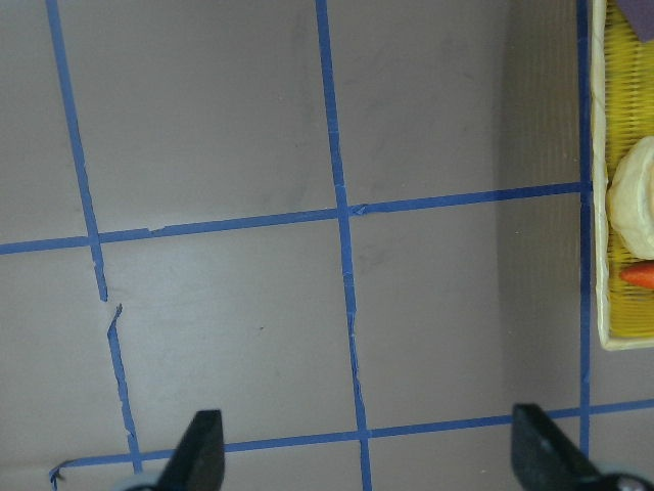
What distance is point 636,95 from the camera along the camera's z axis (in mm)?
440

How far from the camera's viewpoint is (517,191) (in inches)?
18.18

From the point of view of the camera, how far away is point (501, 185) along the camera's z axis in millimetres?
461

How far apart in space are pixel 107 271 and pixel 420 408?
1.148 ft

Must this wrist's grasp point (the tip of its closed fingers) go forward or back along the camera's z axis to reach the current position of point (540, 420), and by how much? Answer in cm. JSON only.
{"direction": "back", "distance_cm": 2.9}

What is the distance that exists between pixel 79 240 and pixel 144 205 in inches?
2.97

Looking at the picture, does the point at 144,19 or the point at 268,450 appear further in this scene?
the point at 268,450

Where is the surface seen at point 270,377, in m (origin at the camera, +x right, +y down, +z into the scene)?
(-0.061, 0.138, 0.495)

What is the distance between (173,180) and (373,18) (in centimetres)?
24.0

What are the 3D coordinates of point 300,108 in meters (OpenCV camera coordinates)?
(-0.026, -0.128, 0.446)

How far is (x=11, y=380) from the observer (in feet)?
1.63

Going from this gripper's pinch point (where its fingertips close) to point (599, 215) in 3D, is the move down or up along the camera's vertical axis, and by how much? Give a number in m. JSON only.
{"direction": "up", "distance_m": 0.083}

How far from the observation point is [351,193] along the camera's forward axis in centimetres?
46.1

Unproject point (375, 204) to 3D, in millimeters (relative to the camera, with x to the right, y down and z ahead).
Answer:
(45, -40, 463)

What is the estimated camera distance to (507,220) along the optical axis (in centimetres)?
46.7

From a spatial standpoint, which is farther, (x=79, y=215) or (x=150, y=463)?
(x=150, y=463)

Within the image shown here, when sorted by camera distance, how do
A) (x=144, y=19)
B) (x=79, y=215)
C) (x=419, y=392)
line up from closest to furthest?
(x=144, y=19) < (x=79, y=215) < (x=419, y=392)

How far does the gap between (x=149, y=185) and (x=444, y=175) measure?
11.16 inches

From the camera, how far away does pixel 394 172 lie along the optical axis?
18.00 inches

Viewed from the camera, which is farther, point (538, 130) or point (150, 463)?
point (150, 463)

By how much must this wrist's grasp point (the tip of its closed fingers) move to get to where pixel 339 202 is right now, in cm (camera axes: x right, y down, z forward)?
(-0.1, -10.0, 30.2)

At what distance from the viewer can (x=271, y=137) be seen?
0.45 meters

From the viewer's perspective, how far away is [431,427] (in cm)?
50.5

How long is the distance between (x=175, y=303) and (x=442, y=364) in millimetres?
281

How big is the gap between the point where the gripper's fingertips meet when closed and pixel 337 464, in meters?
0.39

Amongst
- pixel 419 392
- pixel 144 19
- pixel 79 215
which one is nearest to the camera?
pixel 144 19

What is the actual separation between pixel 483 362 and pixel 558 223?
0.16 metres
